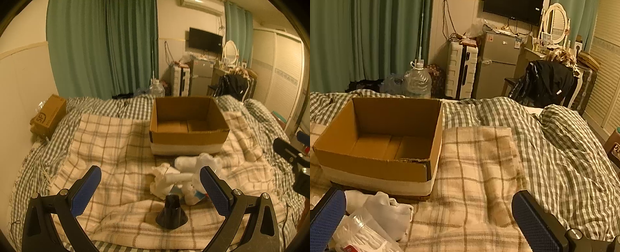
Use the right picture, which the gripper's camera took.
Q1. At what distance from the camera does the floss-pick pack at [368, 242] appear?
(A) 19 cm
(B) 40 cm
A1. (A) 19 cm

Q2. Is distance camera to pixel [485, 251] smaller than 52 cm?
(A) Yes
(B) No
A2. (A) Yes

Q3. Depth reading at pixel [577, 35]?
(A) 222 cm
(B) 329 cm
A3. (A) 222 cm

